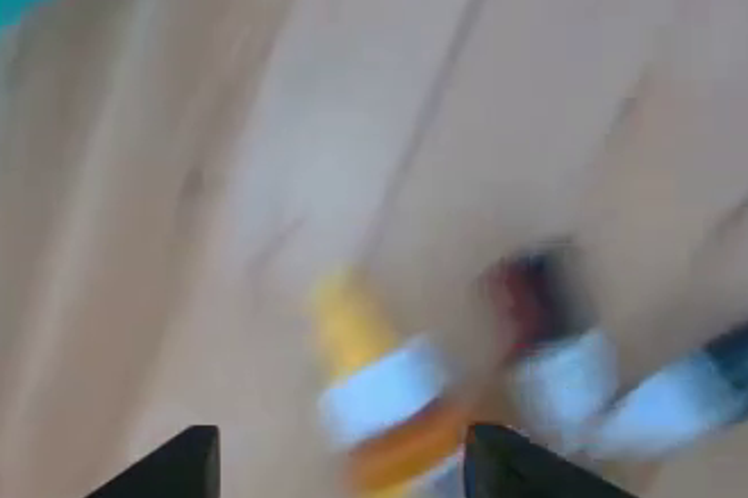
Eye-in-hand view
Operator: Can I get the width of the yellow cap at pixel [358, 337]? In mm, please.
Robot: Probably around 16 mm.
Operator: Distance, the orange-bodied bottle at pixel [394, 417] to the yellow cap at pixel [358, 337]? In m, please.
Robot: ~0.021 m
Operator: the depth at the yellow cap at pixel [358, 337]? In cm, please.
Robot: 17.8 cm or so.
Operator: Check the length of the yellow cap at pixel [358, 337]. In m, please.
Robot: Probably 0.023 m.
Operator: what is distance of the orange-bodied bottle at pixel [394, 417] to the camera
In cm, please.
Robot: About 17.1 cm.
